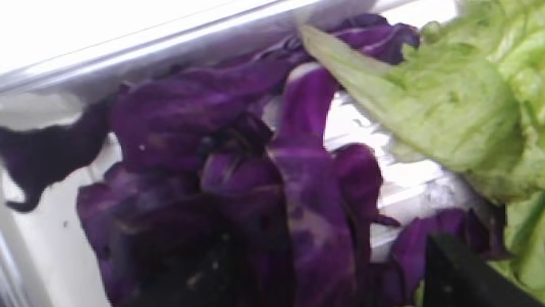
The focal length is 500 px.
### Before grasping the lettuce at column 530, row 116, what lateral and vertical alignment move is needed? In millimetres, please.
The move is 51 millimeters to the right and 32 millimeters up.

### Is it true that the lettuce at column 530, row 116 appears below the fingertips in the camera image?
No.

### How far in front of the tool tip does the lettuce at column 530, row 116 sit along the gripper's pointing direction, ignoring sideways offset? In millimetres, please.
Still 20 millimeters.

